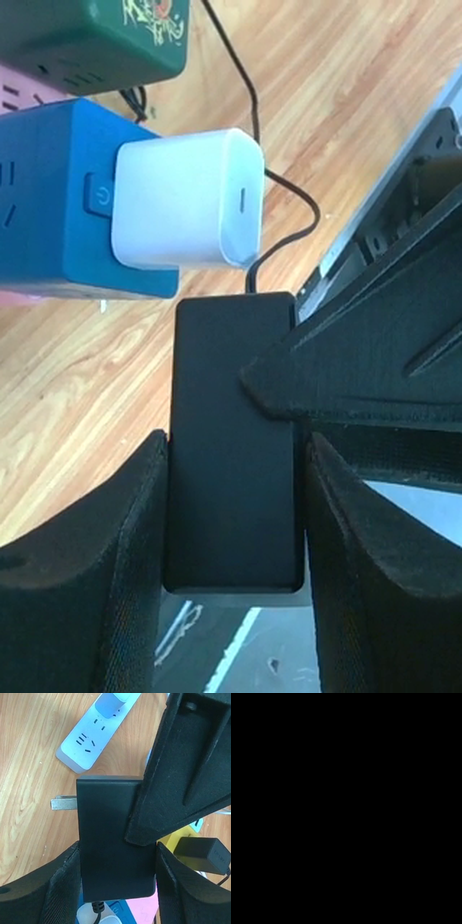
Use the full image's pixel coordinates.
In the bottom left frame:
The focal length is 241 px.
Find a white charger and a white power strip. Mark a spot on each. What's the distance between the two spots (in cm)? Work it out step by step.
White charger: at (118, 694), depth ≈ 28.2 cm
White power strip: at (87, 738), depth ≈ 29.9 cm
Offset in the image plane ≈ 6.1 cm
Depth offset = 29.9 - 28.2 = 1.7 cm
Straight-line distance = √(offset in the image plane² + depth offset²) = √(6.1² + 1.7²) = 6.3 cm
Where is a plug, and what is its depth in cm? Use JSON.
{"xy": [109, 806], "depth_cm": 12.7}
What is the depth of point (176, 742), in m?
0.112
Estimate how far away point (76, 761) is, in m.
0.288
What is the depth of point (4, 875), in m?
0.254
